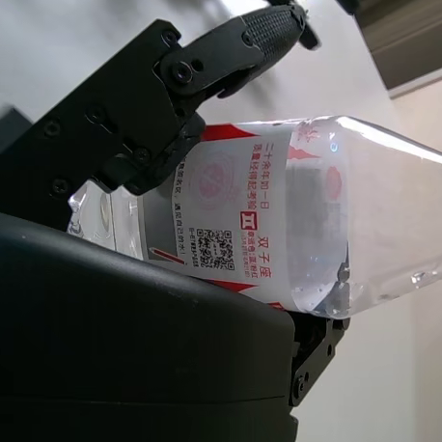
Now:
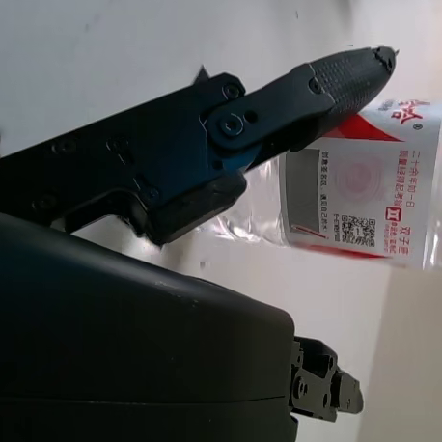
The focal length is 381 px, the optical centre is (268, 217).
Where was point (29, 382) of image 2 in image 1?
on the gripper
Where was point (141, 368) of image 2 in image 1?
on the gripper
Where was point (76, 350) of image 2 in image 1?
on the gripper
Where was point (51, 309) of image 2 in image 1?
on the gripper
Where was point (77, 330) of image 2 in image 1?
on the gripper
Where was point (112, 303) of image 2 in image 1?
on the gripper
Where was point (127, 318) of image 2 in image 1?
on the gripper
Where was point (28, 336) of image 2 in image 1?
on the gripper
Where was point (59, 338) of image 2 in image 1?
on the gripper
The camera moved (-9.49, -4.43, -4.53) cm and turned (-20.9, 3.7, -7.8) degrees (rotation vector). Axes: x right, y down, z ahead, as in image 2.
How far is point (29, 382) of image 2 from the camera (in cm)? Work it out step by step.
In image 1: it moves with the camera, so can't triangulate
Depth ≈ 4.8 cm
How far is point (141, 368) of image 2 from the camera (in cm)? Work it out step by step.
In image 1: it moves with the camera, so can't triangulate
Depth ≈ 5.9 cm
